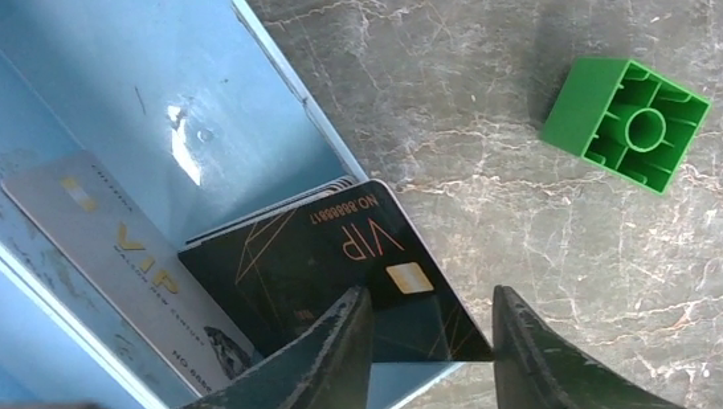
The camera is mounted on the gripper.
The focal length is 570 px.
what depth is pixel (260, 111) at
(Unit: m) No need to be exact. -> About 0.19 meters.
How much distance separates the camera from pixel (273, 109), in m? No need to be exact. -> 0.19 meters or so.
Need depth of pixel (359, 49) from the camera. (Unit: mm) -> Close to 195 millimeters.
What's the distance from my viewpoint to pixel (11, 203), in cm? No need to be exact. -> Estimated at 13 centimeters.
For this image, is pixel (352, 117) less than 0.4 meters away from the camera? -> yes
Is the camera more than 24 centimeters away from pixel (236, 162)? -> no
